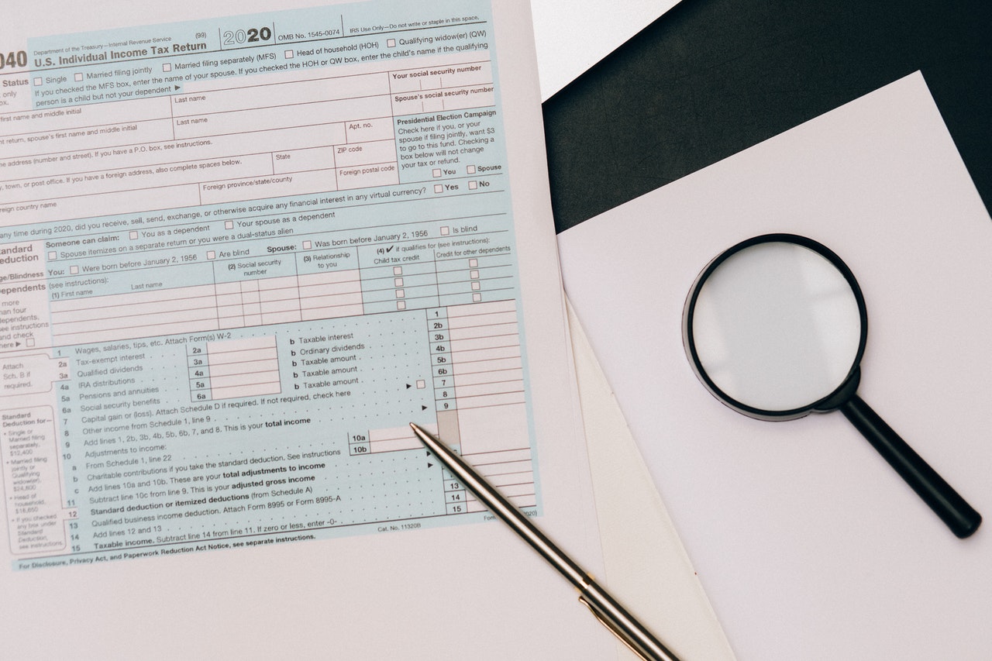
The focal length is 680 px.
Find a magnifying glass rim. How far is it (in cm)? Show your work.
Pixel: (690, 317)
Edges: (714, 396), (831, 251)
Span in the image = √((831 - 714)² + (396 - 251)²) = 186 px
Real span ≈ 6.9 cm
Distance from the camera = focal length · real span / span in the image = 680 · 6.9 / 186 = 25.2 cm
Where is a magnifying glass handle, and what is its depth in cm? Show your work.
Pixel: (913, 469)
Edges: (847, 401), (974, 531)
Span in the image = √((974 - 847)² + (531 - 401)²) = 182 px
Real span ≈ 6.8 cm
Distance from the camera = focal length · real span / span in the image = 680 · 6.8 / 182 = 25.4 cm
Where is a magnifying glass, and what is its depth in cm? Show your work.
Pixel: (796, 347)
Edges: (712, 261), (971, 532)
Span in the image = √((971 - 712)² + (532 - 261)²) = 375 px
Real span ≈ 14.0 cm
Distance from the camera = focal length · real span / span in the image = 680 · 14.0 / 375 = 25.4 cm
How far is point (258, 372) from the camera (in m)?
0.279
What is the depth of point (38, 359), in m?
0.282
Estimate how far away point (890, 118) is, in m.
0.269
